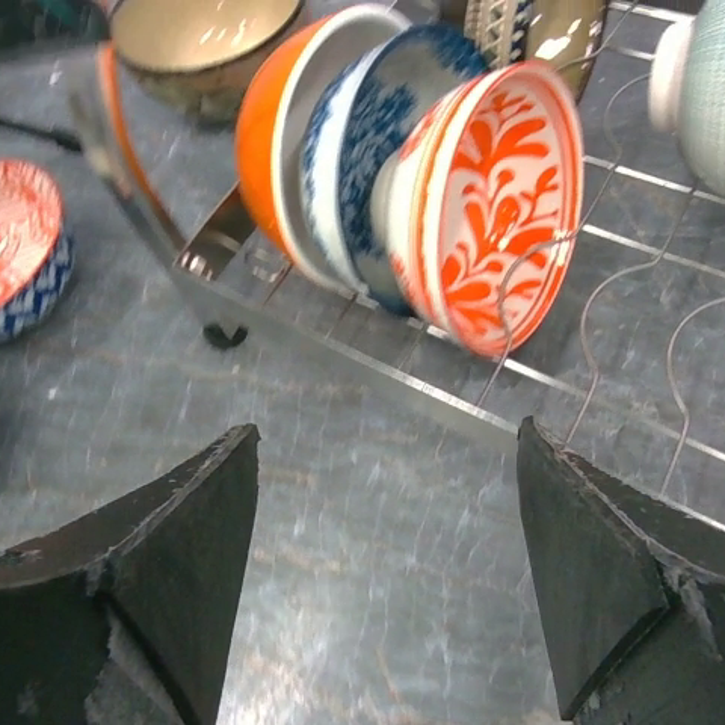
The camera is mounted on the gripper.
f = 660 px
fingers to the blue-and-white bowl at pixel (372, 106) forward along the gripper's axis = 14.3 cm
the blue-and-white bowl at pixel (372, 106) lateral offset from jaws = 0.6 cm to the left
